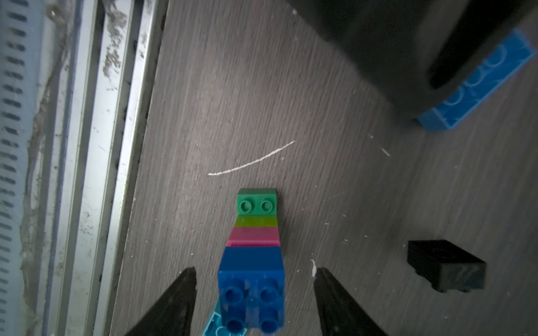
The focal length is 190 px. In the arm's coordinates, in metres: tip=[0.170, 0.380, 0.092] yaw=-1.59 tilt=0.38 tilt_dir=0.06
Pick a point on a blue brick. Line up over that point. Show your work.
Blue brick: at (251, 270)
Going straight down, the gripper lands at: (260, 276)
Offset right in the picture ≈ -0.004 m
Offset up in the picture ≈ 0.007 m
Picture right, in the arm's axes = (cos(yaw), sin(yaw)) = (cos(-1.59), sin(-1.59)) = (-0.019, -1.000)
Picture up, in the arm's axes = (-sin(yaw), cos(yaw)) = (1.000, -0.019)
Move = offset right × picture right + offset up × picture up = -0.004 × (-0.019, -1.000) + 0.007 × (1.000, -0.019) = (0.007, 0.004) m
Target = tip + move = (0.170, 0.380) + (0.007, 0.004) = (0.177, 0.384) m
Distance to move = √(0.007² + 0.004²) = 0.008 m
Lined up to begin with (within 0.02 m)? 0.008 < 0.02, so yes
